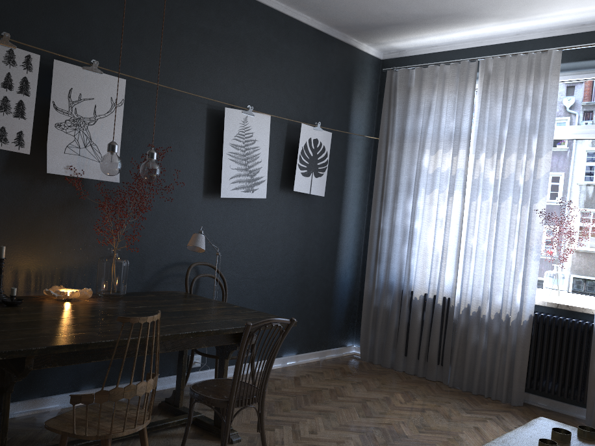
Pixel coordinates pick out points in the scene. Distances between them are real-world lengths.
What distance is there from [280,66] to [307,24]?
0.50 m

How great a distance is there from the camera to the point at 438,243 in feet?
16.5

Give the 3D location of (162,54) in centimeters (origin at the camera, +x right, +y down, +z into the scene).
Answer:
(-91, -113, 392)

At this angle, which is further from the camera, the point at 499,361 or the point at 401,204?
the point at 401,204

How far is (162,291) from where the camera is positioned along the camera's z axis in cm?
390

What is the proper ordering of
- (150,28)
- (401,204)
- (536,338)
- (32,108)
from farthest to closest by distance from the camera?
(401,204), (536,338), (150,28), (32,108)

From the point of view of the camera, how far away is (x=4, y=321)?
2.55 metres

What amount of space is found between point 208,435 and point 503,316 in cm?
252

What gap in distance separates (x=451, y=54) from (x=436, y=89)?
1.22 feet

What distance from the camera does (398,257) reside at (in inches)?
207

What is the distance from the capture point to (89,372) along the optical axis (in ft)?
12.1

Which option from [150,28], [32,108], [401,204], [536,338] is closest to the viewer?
[32,108]

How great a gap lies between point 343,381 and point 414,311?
3.06 ft

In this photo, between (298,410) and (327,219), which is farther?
(327,219)

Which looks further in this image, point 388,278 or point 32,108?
point 388,278

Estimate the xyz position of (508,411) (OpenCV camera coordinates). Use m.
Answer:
(1.60, 1.42, 4.30)

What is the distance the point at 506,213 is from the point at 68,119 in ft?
10.8

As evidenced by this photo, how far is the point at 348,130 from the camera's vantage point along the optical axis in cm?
545

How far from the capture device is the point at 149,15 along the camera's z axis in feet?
12.6

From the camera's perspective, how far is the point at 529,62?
4521mm

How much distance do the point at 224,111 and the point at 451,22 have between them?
6.54ft

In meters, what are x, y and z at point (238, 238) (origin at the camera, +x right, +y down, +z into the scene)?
(-0.47, 0.12, 4.54)

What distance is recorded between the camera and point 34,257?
11.1 ft
